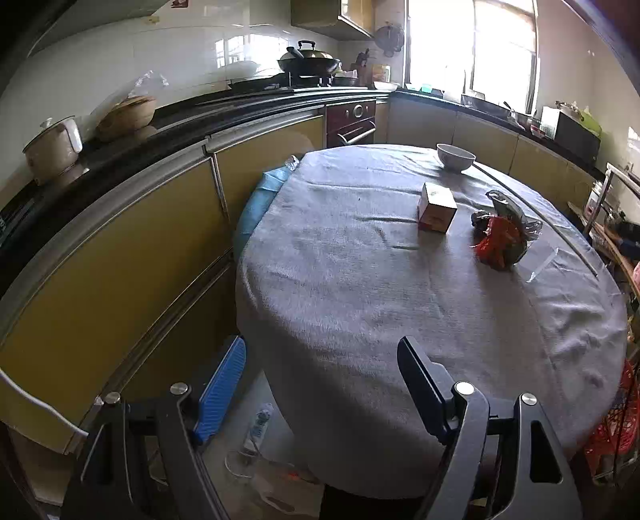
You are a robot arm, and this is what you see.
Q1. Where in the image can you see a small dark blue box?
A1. not found

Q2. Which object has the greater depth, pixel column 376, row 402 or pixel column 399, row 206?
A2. pixel column 399, row 206

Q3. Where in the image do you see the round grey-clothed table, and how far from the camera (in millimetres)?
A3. column 360, row 288, 267 mm

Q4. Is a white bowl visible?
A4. yes

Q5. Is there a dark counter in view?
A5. yes

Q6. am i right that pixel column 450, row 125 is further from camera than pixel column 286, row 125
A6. yes

